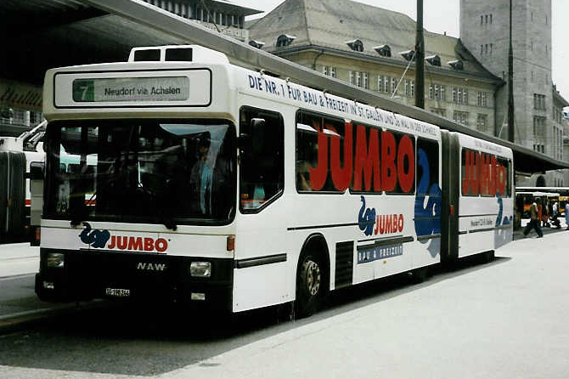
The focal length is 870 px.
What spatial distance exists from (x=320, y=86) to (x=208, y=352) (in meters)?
9.27

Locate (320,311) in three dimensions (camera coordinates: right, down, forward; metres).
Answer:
(0.48, 1.61, 11.51)

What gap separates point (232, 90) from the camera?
28.5 ft

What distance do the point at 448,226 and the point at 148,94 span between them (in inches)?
380

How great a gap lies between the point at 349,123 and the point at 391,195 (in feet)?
6.99

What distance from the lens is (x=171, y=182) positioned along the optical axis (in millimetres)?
8660

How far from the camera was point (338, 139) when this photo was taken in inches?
453

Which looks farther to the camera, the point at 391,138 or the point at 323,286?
the point at 391,138

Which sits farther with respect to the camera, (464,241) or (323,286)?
(464,241)

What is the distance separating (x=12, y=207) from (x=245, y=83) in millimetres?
17858

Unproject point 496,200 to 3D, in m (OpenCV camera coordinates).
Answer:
(5.07, 0.25, 20.99)

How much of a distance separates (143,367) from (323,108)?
4737 millimetres

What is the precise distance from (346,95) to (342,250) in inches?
244

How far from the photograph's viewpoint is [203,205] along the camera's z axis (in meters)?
8.62

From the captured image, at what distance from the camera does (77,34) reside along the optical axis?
42.6ft

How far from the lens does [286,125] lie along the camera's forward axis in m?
10.0

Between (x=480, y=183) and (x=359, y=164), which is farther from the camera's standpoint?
(x=480, y=183)

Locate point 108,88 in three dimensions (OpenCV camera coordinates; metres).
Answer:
(-1.82, -1.04, 8.94)

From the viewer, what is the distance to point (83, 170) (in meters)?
8.99

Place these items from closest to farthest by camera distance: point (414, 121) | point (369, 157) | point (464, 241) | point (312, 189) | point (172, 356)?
point (172, 356) < point (312, 189) < point (369, 157) < point (414, 121) < point (464, 241)

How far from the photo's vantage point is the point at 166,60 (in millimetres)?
9153

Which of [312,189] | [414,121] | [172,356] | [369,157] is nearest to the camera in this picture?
[172,356]

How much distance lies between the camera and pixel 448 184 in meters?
17.0
